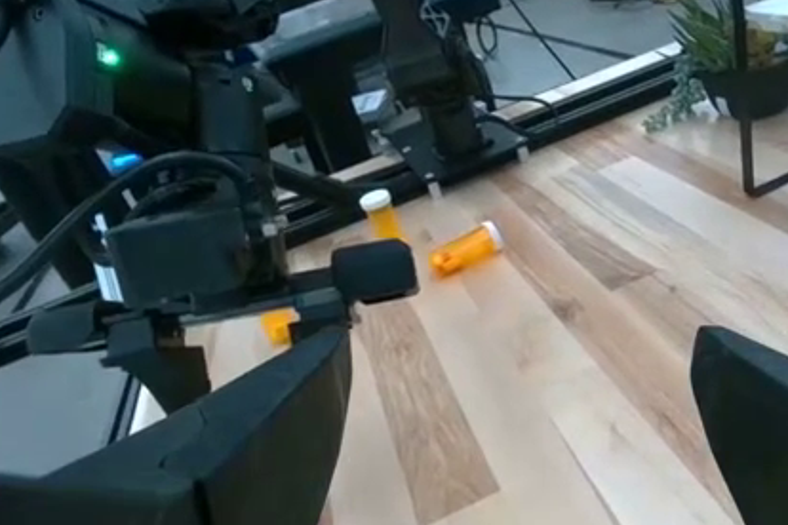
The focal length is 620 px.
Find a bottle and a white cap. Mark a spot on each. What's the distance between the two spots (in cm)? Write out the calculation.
Bottle: pixel (478, 244), depth ~ 52.7 cm
White cap: pixel (375, 198), depth ~ 55.7 cm
Difference across the image ~ 10.1 cm
Depth difference = 55.7 - 52.7 = 3.0 cm
Total distance = sqrt(difference across the image**2 + depth difference**2) = sqrt(10.1**2 + 3.0**2) = 10.5 cm
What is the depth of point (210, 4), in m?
0.288
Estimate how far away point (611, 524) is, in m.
0.289
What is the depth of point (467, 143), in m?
0.686
